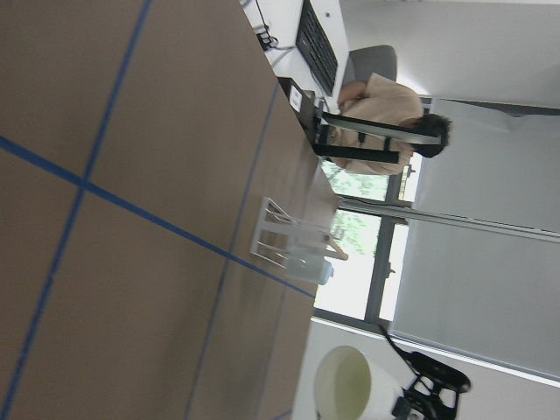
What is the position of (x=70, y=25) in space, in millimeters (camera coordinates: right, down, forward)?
(-219, -195, 423)

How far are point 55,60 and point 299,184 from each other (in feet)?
2.115

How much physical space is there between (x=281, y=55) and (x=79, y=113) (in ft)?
2.562

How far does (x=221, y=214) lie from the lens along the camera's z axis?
2.357 feet

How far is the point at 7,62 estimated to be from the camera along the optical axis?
0.376m

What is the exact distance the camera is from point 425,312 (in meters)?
2.669

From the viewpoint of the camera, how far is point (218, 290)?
0.754m

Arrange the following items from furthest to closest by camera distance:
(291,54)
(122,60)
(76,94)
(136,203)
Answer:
(291,54)
(136,203)
(122,60)
(76,94)

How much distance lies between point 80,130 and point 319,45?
106.0 centimetres

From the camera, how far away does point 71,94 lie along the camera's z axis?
16.99 inches

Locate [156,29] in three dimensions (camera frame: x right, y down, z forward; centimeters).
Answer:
(-16.0, -23.5, 52.3)

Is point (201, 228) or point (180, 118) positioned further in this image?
point (201, 228)

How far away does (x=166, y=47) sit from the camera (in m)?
0.541

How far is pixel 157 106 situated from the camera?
1.765 feet

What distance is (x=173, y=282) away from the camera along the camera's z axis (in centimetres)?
63.0

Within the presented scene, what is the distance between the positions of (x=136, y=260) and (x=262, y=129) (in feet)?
1.243

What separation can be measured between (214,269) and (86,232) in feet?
0.965

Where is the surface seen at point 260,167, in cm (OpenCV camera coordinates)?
(-4.1, -9.0, 81.8)

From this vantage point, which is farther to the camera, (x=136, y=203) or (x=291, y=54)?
(x=291, y=54)

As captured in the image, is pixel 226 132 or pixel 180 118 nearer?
pixel 180 118

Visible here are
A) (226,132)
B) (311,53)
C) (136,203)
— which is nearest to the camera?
(136,203)

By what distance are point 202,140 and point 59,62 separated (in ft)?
0.791

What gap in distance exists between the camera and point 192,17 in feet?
1.884
